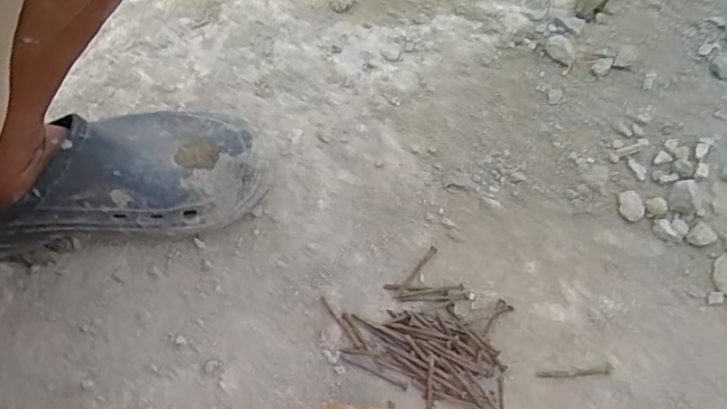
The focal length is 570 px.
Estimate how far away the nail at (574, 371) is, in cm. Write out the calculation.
Edges: (537, 377), (612, 367)
Physical span: about 5.1 cm
Span in the image = sqrt((612 - 537)^2 + (377 - 367)^2) = 76 px
Distance = focal length * physical span / span in the image = 570 * 5.1 / 76 = 38.2 cm
